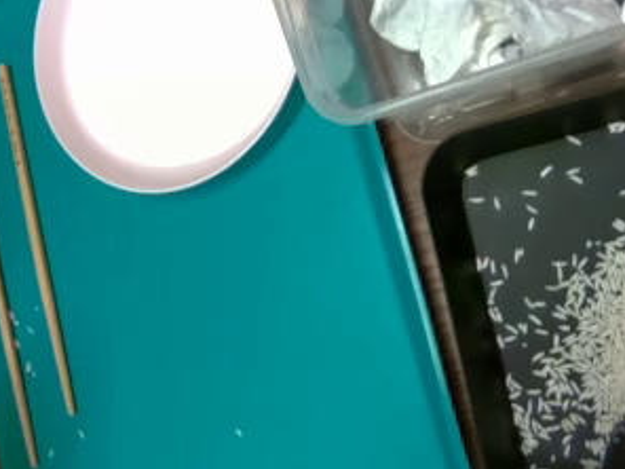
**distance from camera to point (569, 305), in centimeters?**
Approximately 31.8 centimeters.

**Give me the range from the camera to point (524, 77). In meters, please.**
Approximately 0.264 meters.

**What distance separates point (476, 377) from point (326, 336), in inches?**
Approximately 3.1 inches.

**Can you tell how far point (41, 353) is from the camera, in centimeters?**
Approximately 44.4 centimeters.

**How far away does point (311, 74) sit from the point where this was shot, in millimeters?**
Approximately 258 millimeters.

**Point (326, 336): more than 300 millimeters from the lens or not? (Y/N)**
Y.

